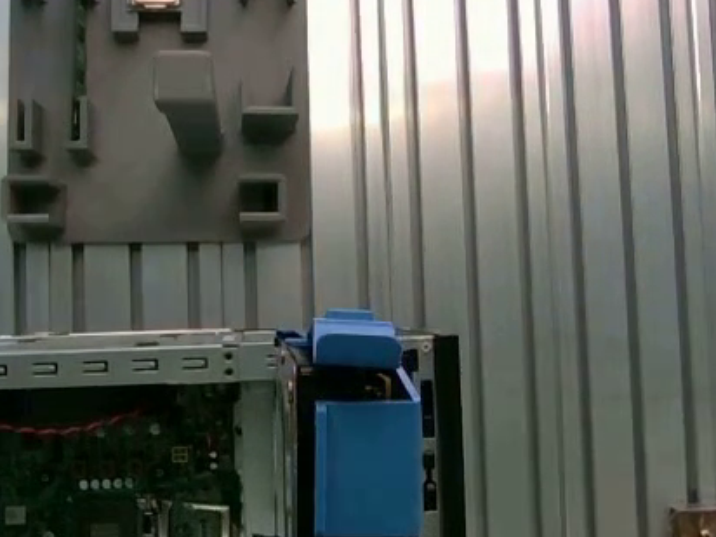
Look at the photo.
[request] Camera distance of the point at (228, 49)?
[reply] About 47.5 cm.
[request] Give me the depth of the point at (447, 383).
[reply] Depth: 32.3 cm.
[request] What depth does the camera see the point at (303, 96) at?
[reply] Its depth is about 48.6 cm.
[request] distance the point at (447, 383) and the point at (296, 421)
[reply] Approximately 19.7 cm.
[request] Which lies at a shorter distance from the camera: the point at (327, 294) or the point at (303, 536)?
[reply] Pretty sure it's the point at (303, 536).
[request] I'm checking: the point at (650, 497) further than 20 cm from the camera?
[reply] Yes
[request] What's the depth to the point at (296, 421)?
[reply] Somewhere near 13.5 cm.
